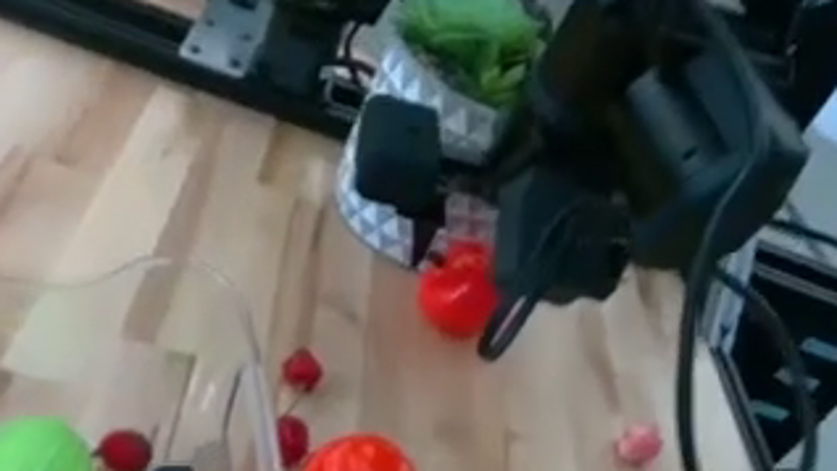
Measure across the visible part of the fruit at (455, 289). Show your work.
True span ≈ 6.3 cm
Endpoints: (450, 241), (461, 340)
Span in the image = √((461 - 450)² + (340 - 241)²) = 100 px
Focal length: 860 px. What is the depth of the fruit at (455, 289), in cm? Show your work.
Depth = focal length × true span / span in the image = 860 × 6.3 / 100 = 54.2 cm
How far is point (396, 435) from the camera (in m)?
0.461
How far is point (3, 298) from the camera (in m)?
0.424
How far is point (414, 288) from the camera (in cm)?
56.6
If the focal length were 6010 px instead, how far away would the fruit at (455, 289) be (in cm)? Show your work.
Depth = focal length × true span / span in the image = 6010 × 6.3 / 100 = 378.6 cm
